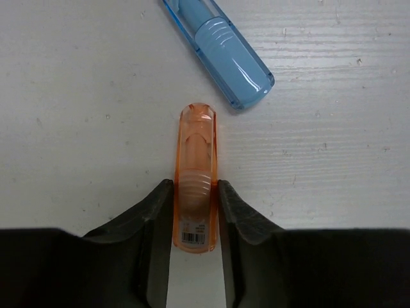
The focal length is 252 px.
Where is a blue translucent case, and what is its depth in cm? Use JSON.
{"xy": [221, 48], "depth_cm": 12.9}
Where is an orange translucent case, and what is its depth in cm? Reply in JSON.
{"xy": [197, 174], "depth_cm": 13.6}
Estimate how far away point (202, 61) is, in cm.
13.6
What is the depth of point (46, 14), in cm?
14.5
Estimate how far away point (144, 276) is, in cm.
6.9
